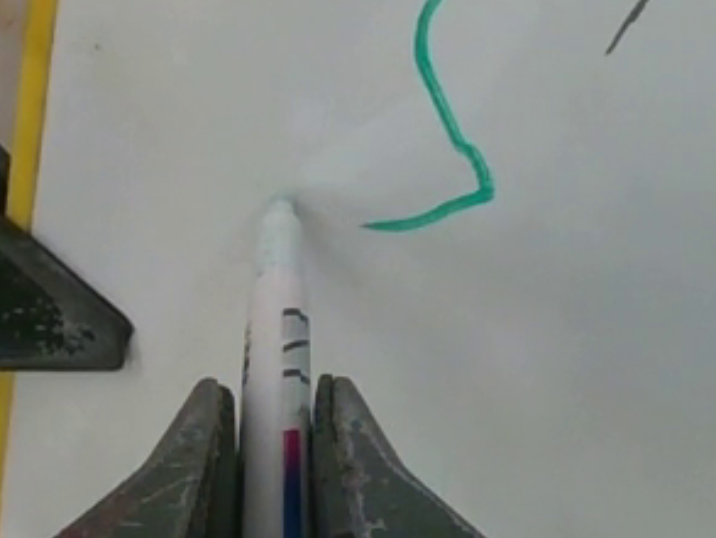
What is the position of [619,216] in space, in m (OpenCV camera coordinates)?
(0.048, -0.010, 0.199)

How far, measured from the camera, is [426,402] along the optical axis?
9.02 inches

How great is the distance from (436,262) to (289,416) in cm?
9.0

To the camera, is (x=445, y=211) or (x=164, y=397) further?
(x=164, y=397)

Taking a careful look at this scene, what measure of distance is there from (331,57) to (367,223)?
3.5 centimetres

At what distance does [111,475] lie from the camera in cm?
26.2

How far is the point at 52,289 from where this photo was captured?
0.219 meters

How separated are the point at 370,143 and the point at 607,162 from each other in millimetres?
44

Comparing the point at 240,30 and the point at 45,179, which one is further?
the point at 45,179

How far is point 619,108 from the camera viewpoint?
0.189 metres

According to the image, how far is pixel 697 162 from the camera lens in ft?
0.624

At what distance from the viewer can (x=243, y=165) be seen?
207mm

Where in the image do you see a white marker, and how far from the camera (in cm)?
[282, 336], 15.5 cm

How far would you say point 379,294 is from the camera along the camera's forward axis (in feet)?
0.718

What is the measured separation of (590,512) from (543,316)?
0.048m

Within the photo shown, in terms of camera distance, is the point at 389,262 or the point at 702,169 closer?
the point at 702,169

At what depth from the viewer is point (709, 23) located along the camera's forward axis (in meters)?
0.178

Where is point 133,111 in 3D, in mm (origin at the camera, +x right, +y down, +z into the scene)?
(-44, -31, 205)
